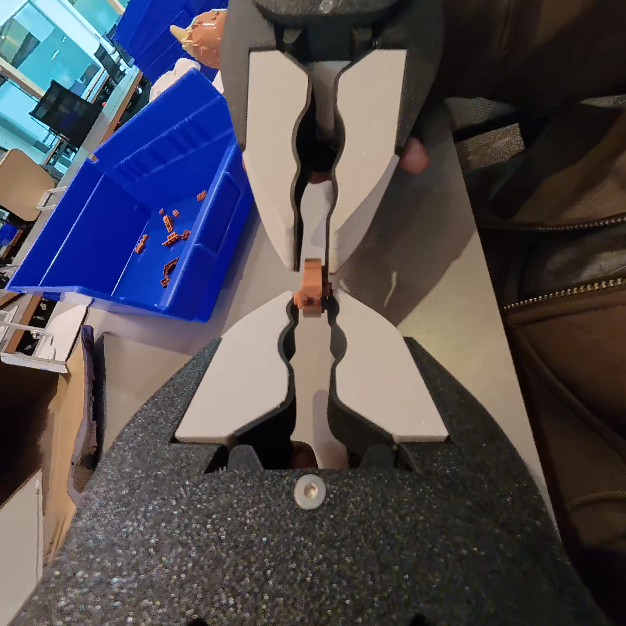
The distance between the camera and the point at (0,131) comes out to 464.6 cm.
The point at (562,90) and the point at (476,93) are 6.1 cm apart.
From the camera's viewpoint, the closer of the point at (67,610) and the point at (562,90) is the point at (67,610).
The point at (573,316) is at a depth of 13.6 cm.
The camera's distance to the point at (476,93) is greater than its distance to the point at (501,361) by 8.0 cm.
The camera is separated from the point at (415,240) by 17.1 cm.
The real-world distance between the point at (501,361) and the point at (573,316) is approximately 5.2 cm.
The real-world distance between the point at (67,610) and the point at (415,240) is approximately 19.0 cm.
